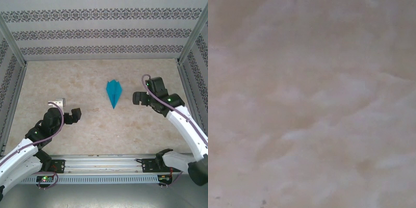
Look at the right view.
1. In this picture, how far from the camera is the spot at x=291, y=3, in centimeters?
31.2
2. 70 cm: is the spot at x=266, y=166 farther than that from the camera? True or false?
false
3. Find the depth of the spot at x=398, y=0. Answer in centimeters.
32.2
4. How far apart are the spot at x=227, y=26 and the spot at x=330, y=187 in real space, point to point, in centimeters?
13.9
